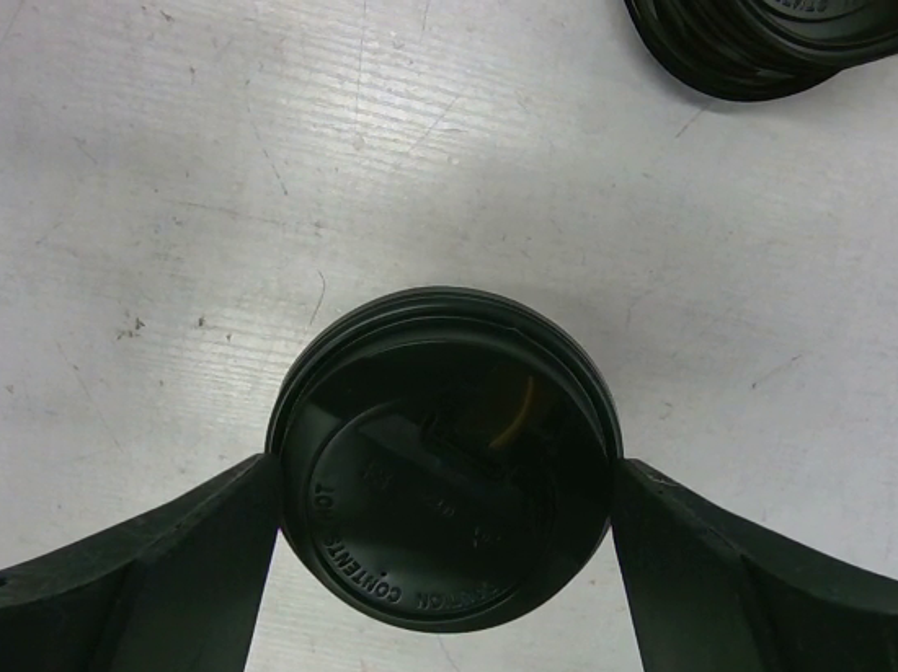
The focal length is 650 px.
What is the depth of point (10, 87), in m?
0.21
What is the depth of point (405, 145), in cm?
22.1
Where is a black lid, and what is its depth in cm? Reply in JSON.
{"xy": [443, 433], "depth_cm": 14.5}
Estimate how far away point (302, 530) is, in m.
0.15
